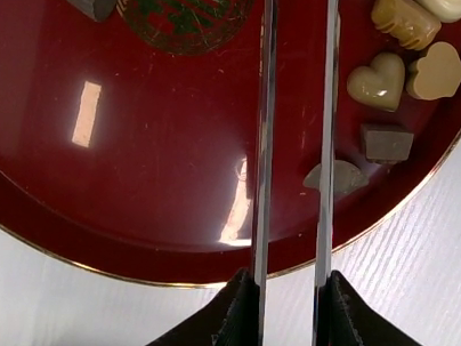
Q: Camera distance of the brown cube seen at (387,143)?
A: 21.5 cm
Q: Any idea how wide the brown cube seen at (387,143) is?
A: 2.3 cm
